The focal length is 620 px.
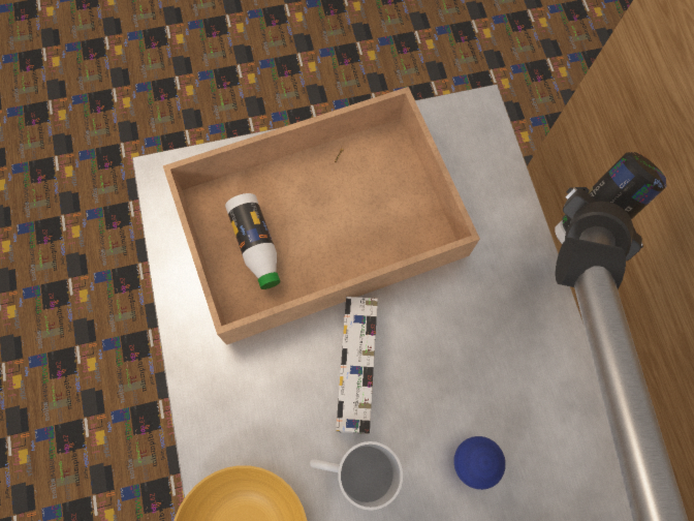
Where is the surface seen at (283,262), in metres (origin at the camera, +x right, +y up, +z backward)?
(-0.094, -0.002, -0.927)

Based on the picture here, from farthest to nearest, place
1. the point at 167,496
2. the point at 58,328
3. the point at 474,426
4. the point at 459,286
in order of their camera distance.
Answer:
the point at 58,328 > the point at 167,496 > the point at 459,286 > the point at 474,426

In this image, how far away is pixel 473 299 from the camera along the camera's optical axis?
0.917 metres

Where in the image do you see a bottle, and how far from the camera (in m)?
(254, 239), 0.887 m

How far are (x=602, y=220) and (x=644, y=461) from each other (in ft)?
0.982

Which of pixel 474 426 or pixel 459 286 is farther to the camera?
pixel 459 286

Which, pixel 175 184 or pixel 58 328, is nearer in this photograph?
pixel 175 184

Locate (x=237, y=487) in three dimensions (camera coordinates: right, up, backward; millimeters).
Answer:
(-144, -296, -819)

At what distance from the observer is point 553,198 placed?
133.6cm

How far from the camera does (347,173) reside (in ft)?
3.193

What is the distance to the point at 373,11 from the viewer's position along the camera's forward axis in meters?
2.172

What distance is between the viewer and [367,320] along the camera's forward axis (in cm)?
86.6

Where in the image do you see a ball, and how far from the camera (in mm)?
[479, 462], 783 mm

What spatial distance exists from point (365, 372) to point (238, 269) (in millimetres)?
244

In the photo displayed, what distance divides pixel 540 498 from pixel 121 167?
1615 mm

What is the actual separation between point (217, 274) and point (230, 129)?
1.201 meters

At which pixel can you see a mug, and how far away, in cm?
[367,474], 83.5 cm

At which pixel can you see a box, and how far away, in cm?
(356, 366), 84.6 cm

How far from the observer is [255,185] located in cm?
96.4

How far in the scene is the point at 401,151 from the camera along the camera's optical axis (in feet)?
3.236

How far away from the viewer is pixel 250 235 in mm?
889
